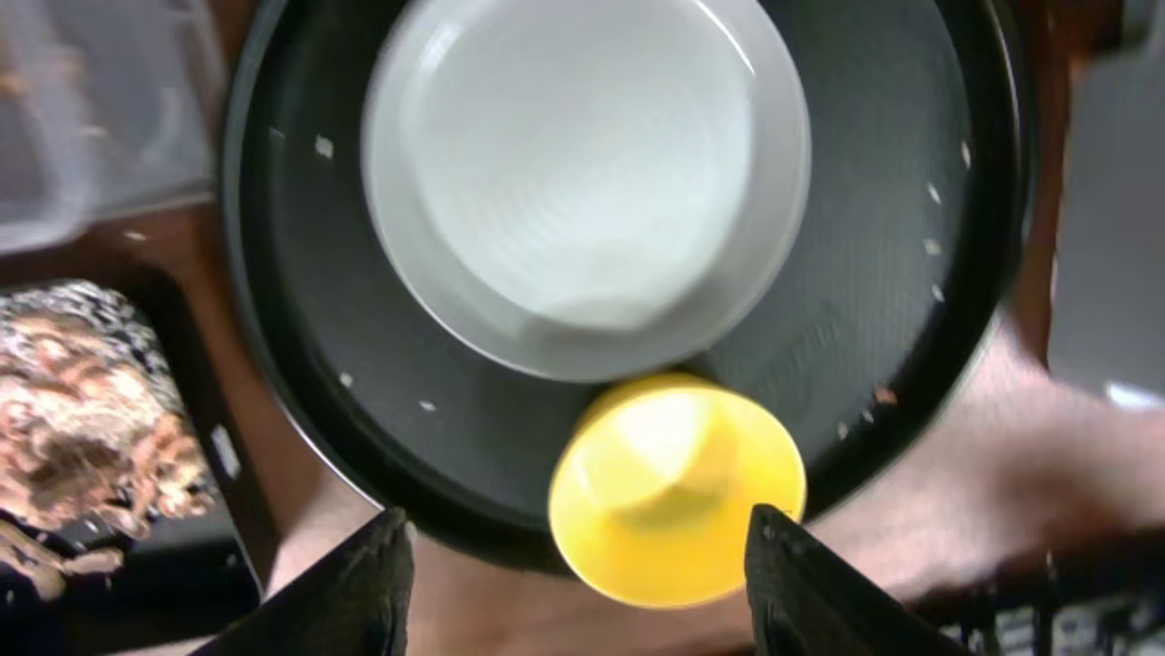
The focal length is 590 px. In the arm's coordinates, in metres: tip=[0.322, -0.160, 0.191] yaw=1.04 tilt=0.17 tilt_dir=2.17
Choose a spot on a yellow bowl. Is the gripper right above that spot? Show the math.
Yellow bowl: pixel (681, 454)
Going straight down, the gripper lands at: (552, 276)
Gap right in the picture ≈ 0.070 m
Gap up in the picture ≈ -0.101 m
Picture right, in the arm's axes = (cos(yaw), sin(yaw)) = (cos(1.04), sin(1.04)) = (0.506, 0.862)
Picture up, in the arm's axes = (-sin(yaw), cos(yaw)) = (-0.862, 0.506)
Move = gap right * picture right + gap up * picture up = 0.070 * (0.506, 0.862) + (-0.101) * (-0.862, 0.506) = (0.122, 0.009) m
New position = tip + move = (0.322, -0.160) + (0.122, 0.009) = (0.444, -0.151) m
Distance to move = sqrt(0.122^2 + 0.009^2) = 0.122 m
Lined up (within 0.02 m)? 0.122 >= 0.02, so no
